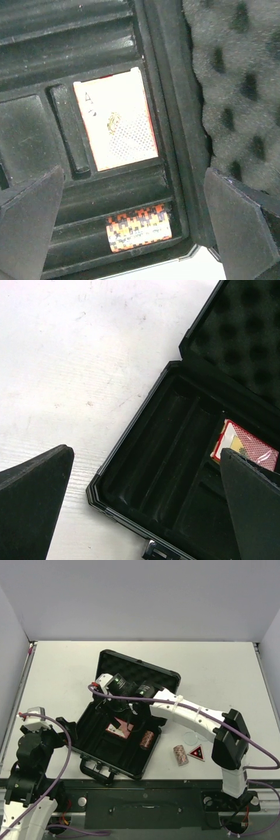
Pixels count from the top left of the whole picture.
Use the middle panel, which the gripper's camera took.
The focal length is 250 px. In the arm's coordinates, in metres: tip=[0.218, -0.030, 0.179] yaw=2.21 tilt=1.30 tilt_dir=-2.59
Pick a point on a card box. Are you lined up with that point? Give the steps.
Card box: at (246, 449)
Where the gripper would land, going straight down: (110, 486)
Error right in the picture ≈ 0.183 m
Error up in the picture ≈ 0.060 m
Picture right, in the arm's axes = (cos(yaw), sin(yaw)) = (cos(2.21), sin(2.21)) = (-0.597, 0.803)
Picture up, in the arm's axes = (-sin(yaw), cos(yaw)) = (-0.803, -0.597)
Move = error right × picture right + error up × picture up = 0.183 × (-0.597, 0.803) + 0.060 × (-0.803, -0.597) = (-0.157, 0.111) m
Target = tip + move = (0.218, -0.030) + (-0.157, 0.111) = (0.061, 0.081) m
Length of the move = √((-0.157)² + 0.111²) = 0.192 m
Lined up (within 0.02 m)? 0.192 ≥ 0.02, so no
